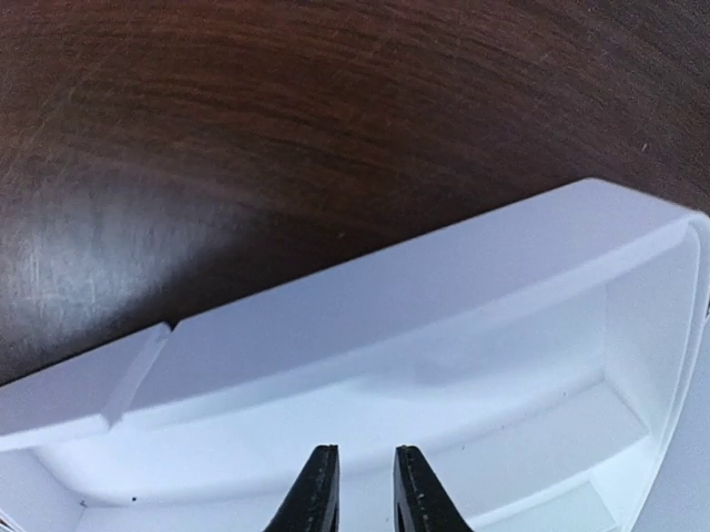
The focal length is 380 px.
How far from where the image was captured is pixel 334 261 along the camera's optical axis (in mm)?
96

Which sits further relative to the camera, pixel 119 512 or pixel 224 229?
pixel 119 512

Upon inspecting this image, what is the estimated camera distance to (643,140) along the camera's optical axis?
0.294ft

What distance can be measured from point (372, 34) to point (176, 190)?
6.0 centimetres

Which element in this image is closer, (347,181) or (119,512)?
(347,181)

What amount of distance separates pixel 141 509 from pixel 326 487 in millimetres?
133

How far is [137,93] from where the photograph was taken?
76mm

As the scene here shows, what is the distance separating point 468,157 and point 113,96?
0.093 meters

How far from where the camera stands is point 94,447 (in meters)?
0.116

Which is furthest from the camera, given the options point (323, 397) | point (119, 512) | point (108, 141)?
point (119, 512)

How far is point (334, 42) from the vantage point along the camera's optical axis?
0.077 metres

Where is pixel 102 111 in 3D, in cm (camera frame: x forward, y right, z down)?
(7.6, -6.7, -3.9)

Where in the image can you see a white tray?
[388, 288]

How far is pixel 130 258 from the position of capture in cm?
8.9

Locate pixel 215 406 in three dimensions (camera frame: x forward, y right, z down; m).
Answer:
(0.061, -0.026, 0.026)

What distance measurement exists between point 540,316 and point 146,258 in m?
0.113

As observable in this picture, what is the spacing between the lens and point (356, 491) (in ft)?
0.412

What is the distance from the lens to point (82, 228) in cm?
8.5
